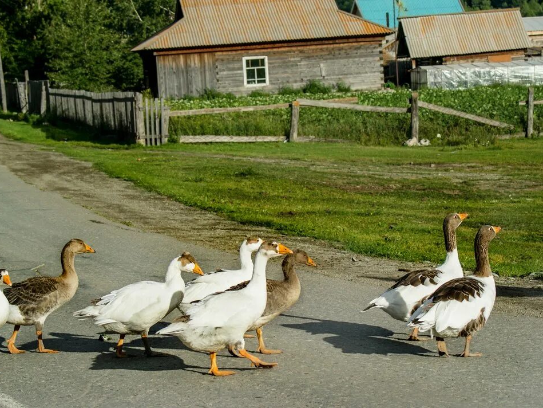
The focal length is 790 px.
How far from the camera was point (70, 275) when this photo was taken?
28.1 ft

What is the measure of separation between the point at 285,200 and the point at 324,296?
7.38m

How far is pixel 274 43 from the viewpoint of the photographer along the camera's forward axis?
4719 centimetres

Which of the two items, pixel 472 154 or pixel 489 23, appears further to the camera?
pixel 489 23

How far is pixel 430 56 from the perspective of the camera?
61.3 metres

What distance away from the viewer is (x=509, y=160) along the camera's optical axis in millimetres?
23154

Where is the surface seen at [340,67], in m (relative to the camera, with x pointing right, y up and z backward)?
(4.16, 8.23, -48.09)

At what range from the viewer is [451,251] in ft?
28.3

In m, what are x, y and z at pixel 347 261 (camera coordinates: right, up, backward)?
(1.15, -0.86, -12.02)

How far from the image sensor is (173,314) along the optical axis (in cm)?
950

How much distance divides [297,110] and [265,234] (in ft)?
51.8

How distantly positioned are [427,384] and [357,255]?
5.66 metres

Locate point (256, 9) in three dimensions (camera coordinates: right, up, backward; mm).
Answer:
(-957, 12030, -49085)

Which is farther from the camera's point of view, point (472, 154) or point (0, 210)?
point (472, 154)

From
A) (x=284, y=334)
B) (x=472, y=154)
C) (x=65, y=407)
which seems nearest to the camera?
(x=65, y=407)

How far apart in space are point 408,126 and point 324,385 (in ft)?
76.2

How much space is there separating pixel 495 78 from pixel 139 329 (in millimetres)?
49949

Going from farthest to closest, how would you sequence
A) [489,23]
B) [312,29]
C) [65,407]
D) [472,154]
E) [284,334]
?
[489,23]
[312,29]
[472,154]
[284,334]
[65,407]

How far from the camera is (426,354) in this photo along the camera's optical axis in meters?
7.79

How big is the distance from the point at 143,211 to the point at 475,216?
22.0 feet

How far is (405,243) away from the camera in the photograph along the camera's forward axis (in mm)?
12936

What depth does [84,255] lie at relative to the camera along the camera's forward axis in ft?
41.6

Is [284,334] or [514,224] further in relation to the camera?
[514,224]
